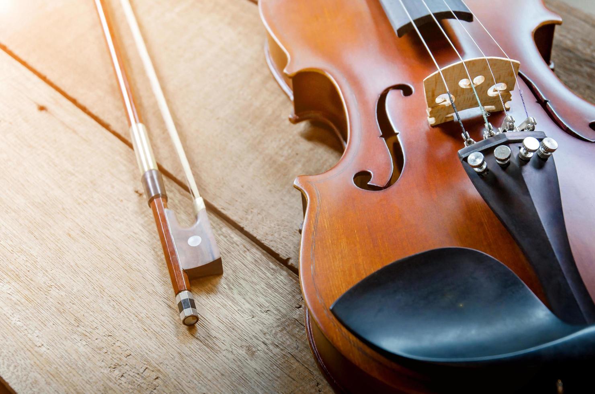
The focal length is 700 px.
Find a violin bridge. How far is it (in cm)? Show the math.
Location: (465, 87)
Edges: (426, 101), (518, 70)
Size in the image = √((518 - 426)² + (101 - 70)²) = 97 px
True size ≈ 4.0 cm
Depth = focal length × true size / size in the image = 700 × 4.0 / 97 = 28.9 cm
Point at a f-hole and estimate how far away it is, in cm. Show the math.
Location: (389, 141)
Edges: (376, 189), (397, 85)
Size in the image = √((397 - 376)² + (189 - 85)²) = 106 px
True size ≈ 4.6 cm
Depth = focal length × true size / size in the image = 700 × 4.6 / 106 = 30.4 cm
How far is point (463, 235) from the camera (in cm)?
25.8
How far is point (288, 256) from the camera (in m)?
0.323
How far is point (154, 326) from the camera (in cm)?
30.1
